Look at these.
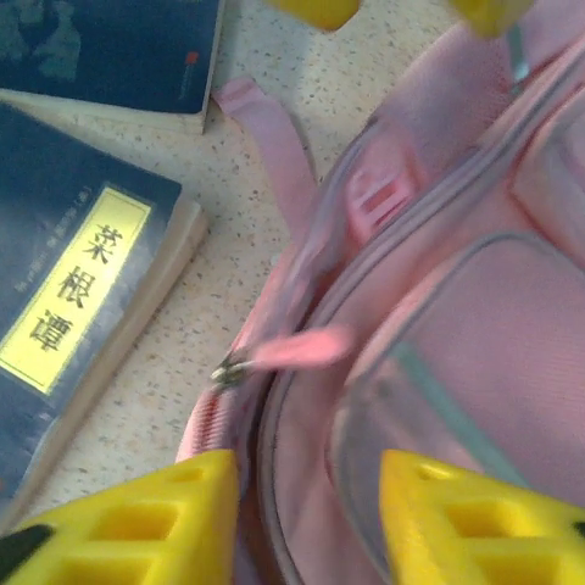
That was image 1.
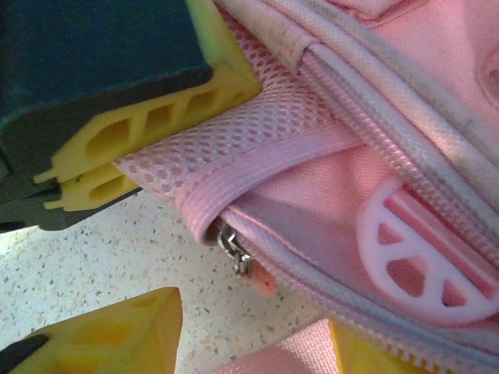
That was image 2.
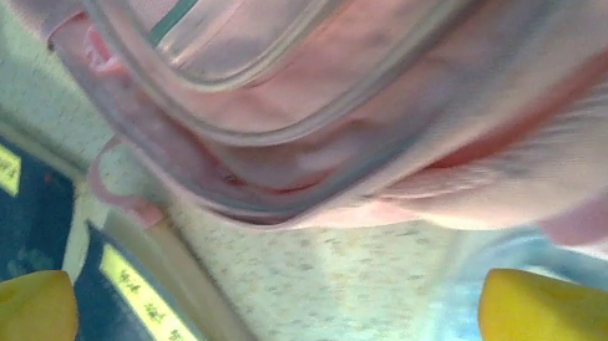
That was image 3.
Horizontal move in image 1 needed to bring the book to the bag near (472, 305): right.
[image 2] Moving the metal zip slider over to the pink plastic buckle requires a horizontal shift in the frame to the right.
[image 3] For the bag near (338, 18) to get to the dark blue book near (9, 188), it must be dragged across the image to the left.
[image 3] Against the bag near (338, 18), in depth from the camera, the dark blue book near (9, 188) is farther.
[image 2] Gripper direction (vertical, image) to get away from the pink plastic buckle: down.
